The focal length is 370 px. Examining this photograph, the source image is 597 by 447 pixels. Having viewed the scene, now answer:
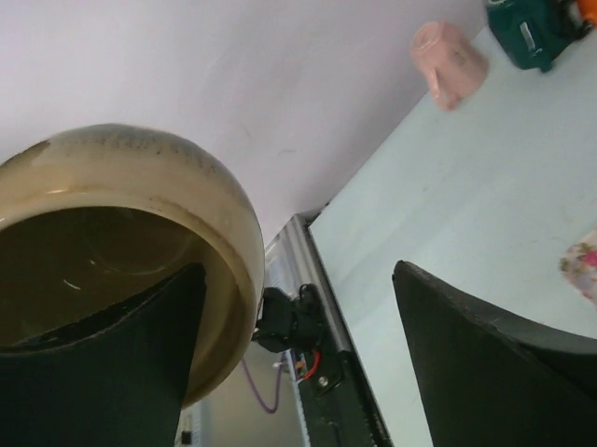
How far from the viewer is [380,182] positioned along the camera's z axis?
674 mm

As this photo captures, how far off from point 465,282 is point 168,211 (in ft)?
1.474

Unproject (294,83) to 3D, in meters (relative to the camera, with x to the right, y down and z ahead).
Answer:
(-0.015, -0.262, 0.670)

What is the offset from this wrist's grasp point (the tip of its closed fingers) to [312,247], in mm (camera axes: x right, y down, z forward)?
(23, 29, 625)

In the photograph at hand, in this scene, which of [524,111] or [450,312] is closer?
[450,312]

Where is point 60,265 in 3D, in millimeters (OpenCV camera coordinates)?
(-98, 16, 146)

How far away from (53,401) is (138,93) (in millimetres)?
663

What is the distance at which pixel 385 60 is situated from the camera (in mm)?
676

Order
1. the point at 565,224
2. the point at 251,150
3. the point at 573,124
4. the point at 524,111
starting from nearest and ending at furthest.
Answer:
the point at 565,224 < the point at 573,124 < the point at 524,111 < the point at 251,150

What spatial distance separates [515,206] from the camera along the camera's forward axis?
45.1cm

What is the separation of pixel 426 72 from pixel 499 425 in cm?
57.2

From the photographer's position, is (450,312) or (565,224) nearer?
(450,312)

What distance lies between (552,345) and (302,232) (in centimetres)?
75.4

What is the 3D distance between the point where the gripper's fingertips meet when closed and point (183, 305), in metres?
0.049

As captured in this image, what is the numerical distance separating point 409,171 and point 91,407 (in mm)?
610

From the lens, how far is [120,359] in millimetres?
81

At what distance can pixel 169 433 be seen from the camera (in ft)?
0.357

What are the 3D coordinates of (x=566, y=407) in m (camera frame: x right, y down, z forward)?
(0.042, 0.029, 0.058)

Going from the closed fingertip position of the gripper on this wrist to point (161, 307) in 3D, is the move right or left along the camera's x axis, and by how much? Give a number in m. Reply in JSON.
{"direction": "left", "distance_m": 0.039}

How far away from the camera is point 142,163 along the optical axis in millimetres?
99

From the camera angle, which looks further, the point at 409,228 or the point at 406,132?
the point at 406,132

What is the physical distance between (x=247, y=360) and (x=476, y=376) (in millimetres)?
772

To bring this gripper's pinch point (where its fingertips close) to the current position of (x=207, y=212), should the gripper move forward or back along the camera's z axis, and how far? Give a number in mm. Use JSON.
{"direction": "back", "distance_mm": 48}

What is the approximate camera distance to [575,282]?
362 mm

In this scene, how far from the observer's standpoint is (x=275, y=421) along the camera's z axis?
64.6 centimetres

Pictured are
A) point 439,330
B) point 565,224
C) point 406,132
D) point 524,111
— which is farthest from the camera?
point 406,132

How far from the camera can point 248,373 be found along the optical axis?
0.765m
